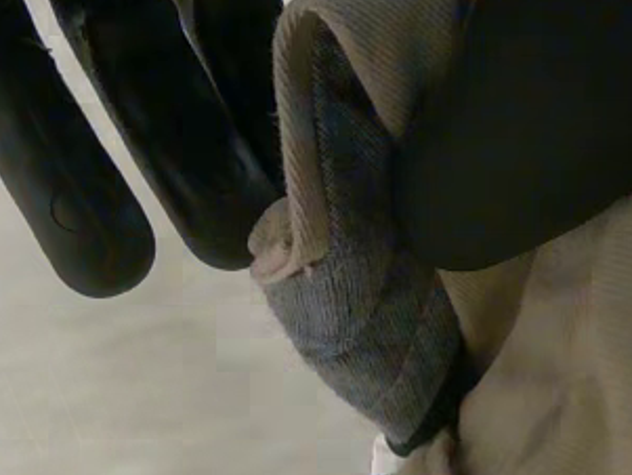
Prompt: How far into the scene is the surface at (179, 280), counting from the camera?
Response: 62.9 centimetres

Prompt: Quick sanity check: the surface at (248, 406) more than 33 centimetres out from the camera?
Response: Yes

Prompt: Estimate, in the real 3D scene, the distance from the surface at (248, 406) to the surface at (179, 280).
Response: 10.9 centimetres

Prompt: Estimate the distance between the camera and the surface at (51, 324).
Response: 59.2 centimetres

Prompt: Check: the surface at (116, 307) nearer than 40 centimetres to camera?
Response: No

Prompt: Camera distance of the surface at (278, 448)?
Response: 60.8 centimetres

